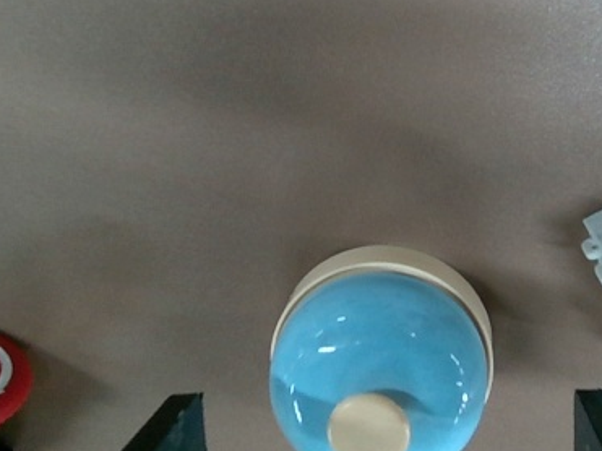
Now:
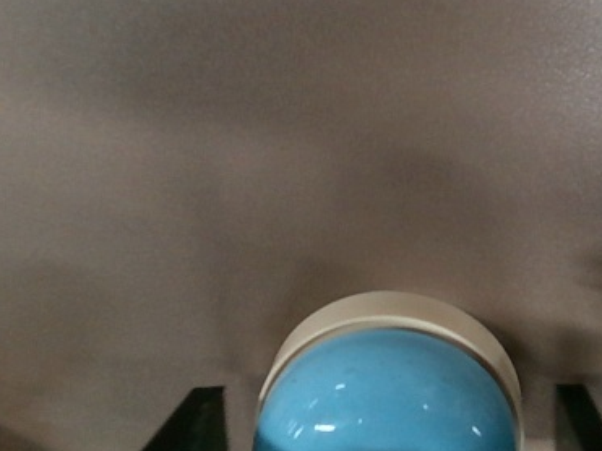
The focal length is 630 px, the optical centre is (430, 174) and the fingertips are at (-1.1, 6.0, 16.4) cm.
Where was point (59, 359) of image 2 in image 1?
[106, 301]
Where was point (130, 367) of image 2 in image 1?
[166, 308]
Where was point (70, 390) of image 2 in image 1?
[115, 327]
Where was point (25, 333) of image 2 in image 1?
[78, 278]
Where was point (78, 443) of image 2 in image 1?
[120, 374]
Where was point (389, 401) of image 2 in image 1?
[381, 328]
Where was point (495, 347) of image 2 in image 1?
[470, 291]
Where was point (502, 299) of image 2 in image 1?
[476, 253]
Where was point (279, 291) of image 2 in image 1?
[292, 244]
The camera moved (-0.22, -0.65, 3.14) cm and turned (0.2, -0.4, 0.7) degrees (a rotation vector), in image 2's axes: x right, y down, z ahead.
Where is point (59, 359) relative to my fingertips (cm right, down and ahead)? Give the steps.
Match in image 1: (106, 301)
Lens distortion: small
With the camera's turn undone = (106, 301) rotated by (-0.2, 0.4, -0.7) degrees = (113, 307)
Parallax in x = 113 - 59 = 54 px
Pixels from centre = 113 - 430 = -317 px
Depth = (focal length * move right - pixels from centre * move ahead) / parallax = (630 * (-0.22) - (-317) * 3.14) / 54 = (-138.6 - (-995.38)) / 54 = 856.78 / 54 = 15.9 cm
Right of the camera = (x - centre x) * depth / focal length = (59 - 430) * 15.9 / 630 = -9.4 cm
Down from the camera = (y - centre y) * depth / focal length = (359 - 174) * 15.9 / 630 = 4.7 cm
From the fingertips = (right, down, depth) - fingertips = (-9.4, 4.7, 15.9) - (-1.1, 6.0, 16.4) = (-8.3, -1.3, -0.5) cm
Is that point where the fingertips would close? no
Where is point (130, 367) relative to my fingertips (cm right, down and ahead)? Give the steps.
Match in image 1: (166, 308)
Lens distortion: small
With the camera's turn undone = (166, 308) rotated by (-0.2, 0.4, -0.7) degrees = (173, 313)
Parallax in y = 313 - 367 = -54 px
Pixels from centre = 313 - 174 = 139 px
Depth = (focal length * move down - pixels from centre * move ahead) / parallax = (630 * (-0.65) - 139 * 3.14) / (-54) = (-409.5 - 436.46) / (-54) = -845.96 / (-54) = 15.7 cm
Right of the camera = (x - centre x) * depth / focal length = (130 - 430) * 15.7 / 630 = -7.5 cm
Down from the camera = (y - centre y) * depth / focal length = (367 - 174) * 15.7 / 630 = 4.8 cm
From the fingertips = (right, down, depth) - fingertips = (-7.5, 4.8, 15.7) - (-1.1, 6.0, 16.4) = (-6.4, -1.2, -0.7) cm
Is that point where the fingertips would close? no
